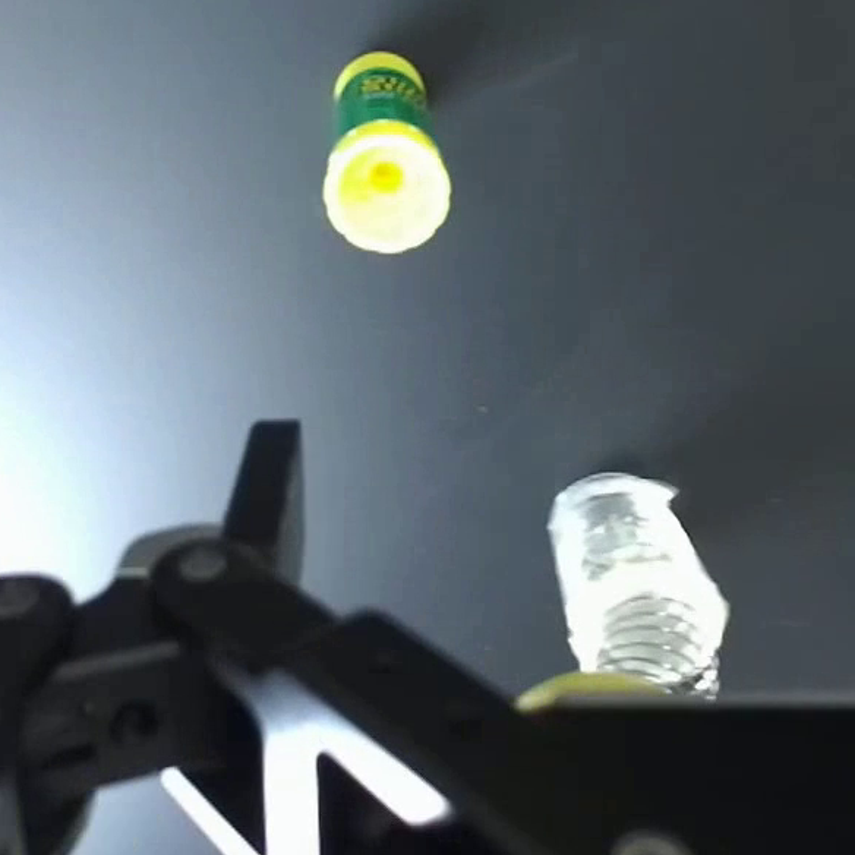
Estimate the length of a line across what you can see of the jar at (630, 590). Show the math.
Real size: about 5.4 cm
Opposite edges: (563, 603), (708, 575)
Apparent size = sqrt((708 - 563)^2 + (603 - 575)^2) = 148 px
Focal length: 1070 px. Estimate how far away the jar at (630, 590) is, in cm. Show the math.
Distance from the camera = focal length * real size / apparent size = 1070 * 5.4 / 148 = 39.0 cm
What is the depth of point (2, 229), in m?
0.388
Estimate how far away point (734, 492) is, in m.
0.447
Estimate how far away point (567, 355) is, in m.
0.418
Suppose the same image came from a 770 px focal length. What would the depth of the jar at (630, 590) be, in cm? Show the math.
Distance from the camera = focal length * real size / apparent size = 770 * 5.4 / 148 = 28.1 cm
